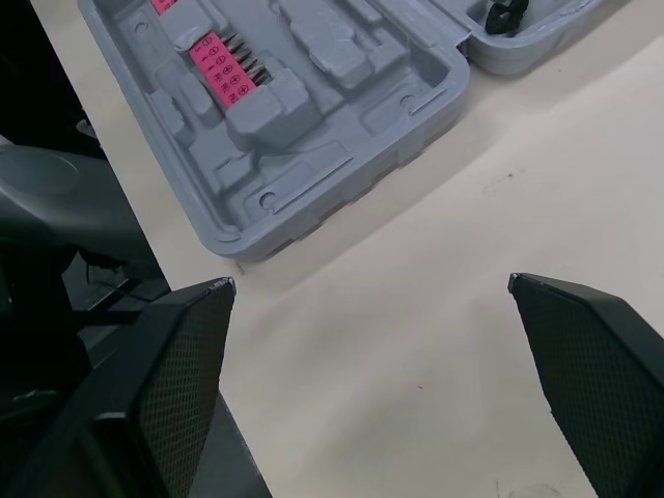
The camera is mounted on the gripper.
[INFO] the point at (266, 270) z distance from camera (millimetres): 163
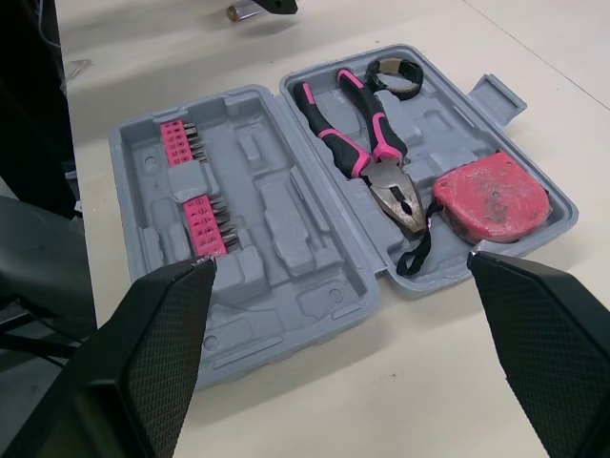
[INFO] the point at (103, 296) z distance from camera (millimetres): 216
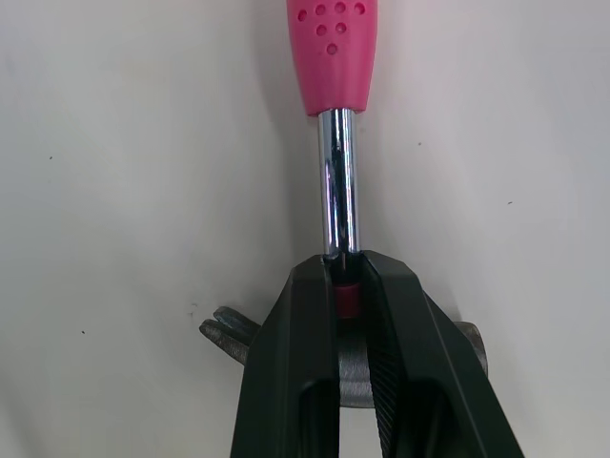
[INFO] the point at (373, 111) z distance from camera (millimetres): 98
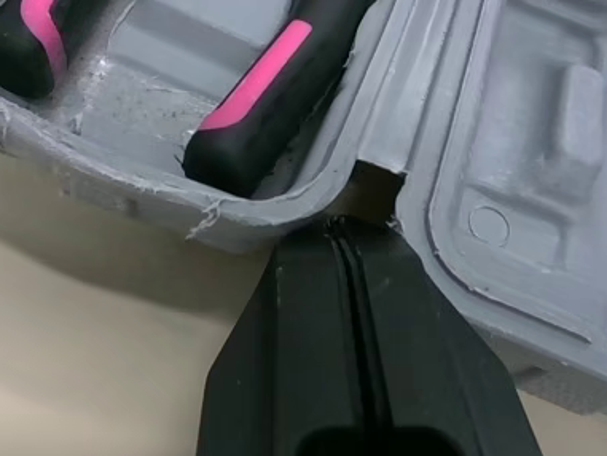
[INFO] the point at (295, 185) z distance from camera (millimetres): 94
